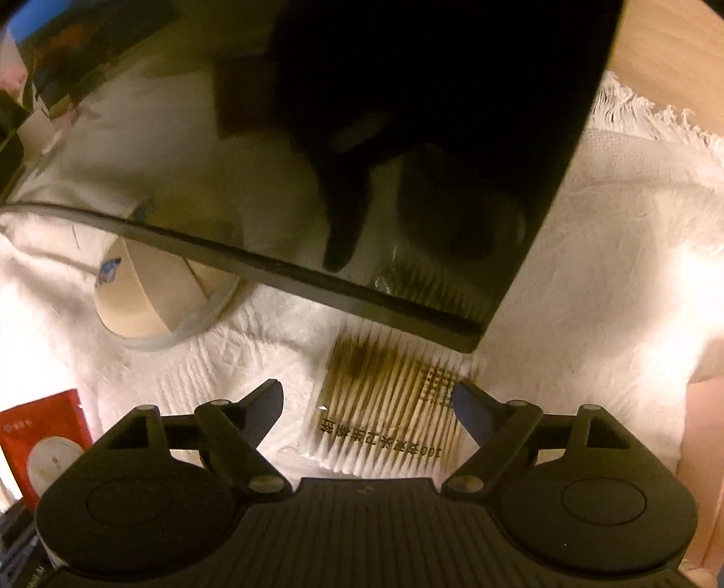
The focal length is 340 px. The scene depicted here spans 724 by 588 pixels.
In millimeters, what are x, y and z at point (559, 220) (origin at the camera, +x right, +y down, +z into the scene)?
(92, -43, 138)

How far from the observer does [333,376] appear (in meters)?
0.159

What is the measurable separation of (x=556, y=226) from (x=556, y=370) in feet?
0.272

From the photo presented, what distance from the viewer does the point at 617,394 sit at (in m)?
0.157

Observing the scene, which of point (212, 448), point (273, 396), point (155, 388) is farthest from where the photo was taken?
point (155, 388)

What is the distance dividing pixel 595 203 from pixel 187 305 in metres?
0.199

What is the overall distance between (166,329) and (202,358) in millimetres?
36

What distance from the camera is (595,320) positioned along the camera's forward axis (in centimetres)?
15.9

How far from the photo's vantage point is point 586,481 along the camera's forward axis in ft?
0.163

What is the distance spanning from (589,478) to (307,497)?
0.182 feet

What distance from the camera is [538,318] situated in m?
0.169

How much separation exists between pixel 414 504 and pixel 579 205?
0.146 metres

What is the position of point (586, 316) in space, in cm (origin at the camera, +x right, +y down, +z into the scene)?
(12.3, 0.4, 16.0)

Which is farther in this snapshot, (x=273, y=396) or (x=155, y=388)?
(x=155, y=388)

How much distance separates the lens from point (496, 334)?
177mm

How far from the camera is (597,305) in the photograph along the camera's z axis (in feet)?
0.504

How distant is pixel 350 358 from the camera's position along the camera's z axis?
0.160 meters

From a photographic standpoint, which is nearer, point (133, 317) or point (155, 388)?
point (133, 317)

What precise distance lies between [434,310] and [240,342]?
0.121 m

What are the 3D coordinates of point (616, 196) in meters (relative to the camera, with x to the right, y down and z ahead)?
(0.117, -0.053, 0.119)

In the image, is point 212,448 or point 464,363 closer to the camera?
point 212,448

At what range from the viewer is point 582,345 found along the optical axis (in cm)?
16.7

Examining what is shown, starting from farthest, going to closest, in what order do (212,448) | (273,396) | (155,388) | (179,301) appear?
1. (155,388)
2. (179,301)
3. (273,396)
4. (212,448)
